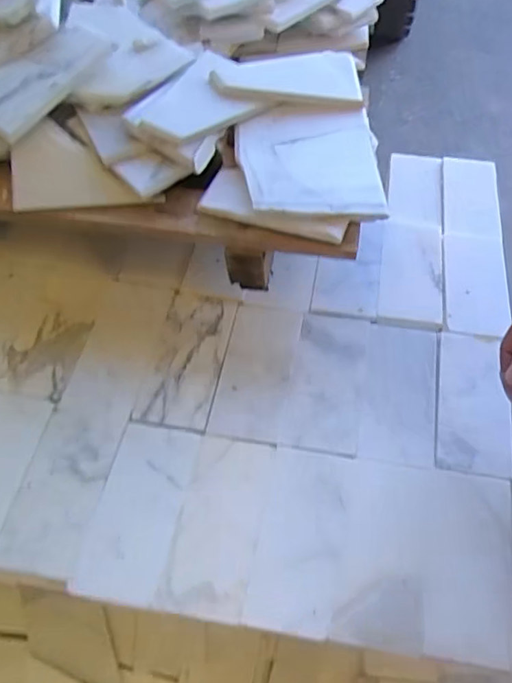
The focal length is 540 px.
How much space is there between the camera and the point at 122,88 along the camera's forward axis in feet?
1.768

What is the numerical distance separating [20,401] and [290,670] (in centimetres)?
40.0

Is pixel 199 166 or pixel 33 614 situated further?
pixel 33 614

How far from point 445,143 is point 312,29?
1447mm

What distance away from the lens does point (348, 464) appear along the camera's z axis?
535 millimetres

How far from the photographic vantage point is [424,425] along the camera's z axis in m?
0.544

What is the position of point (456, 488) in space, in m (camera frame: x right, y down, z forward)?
(0.190, 0.136, 0.512)

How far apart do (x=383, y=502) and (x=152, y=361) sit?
278mm

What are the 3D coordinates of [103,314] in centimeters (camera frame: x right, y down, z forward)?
(-16.8, -3.4, 64.3)

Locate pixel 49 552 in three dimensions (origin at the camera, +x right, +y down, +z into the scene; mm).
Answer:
(-174, 178, 521)

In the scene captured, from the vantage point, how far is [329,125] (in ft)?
1.761

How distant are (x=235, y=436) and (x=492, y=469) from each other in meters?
0.250

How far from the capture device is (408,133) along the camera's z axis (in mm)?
1896

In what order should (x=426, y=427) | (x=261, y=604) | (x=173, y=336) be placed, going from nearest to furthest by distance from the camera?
(x=261, y=604) < (x=426, y=427) < (x=173, y=336)

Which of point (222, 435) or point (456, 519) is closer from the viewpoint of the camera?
point (456, 519)

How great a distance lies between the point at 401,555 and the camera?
1.617ft

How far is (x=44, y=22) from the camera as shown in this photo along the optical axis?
1.753ft

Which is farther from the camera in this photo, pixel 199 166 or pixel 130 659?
pixel 130 659

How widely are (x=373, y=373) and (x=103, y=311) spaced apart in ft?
1.022

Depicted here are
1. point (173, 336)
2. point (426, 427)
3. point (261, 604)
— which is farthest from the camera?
point (173, 336)

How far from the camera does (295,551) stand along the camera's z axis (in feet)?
1.658

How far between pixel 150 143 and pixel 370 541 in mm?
418

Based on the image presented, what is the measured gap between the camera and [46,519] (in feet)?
1.765
